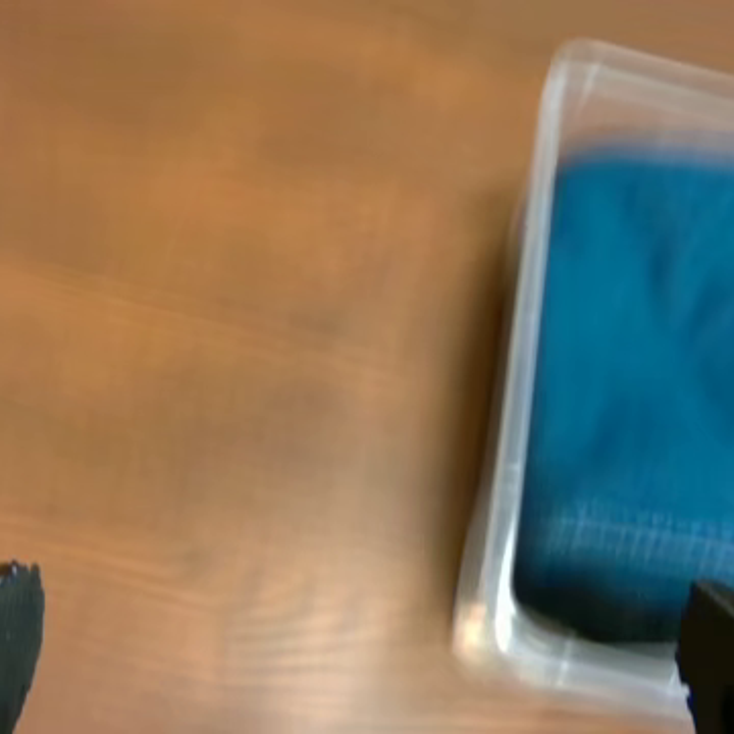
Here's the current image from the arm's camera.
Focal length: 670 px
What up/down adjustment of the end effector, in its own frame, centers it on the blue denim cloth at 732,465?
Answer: You'd move 112 millimeters down.
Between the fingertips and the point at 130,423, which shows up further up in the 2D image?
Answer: The point at 130,423 is further up in the 2D image.
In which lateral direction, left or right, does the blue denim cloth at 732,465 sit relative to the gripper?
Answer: Looks like right.
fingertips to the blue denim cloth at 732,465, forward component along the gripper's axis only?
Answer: Around 198 millimeters to go.
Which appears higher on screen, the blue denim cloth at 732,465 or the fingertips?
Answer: In the photo, the blue denim cloth at 732,465 appears higher than the fingertips.
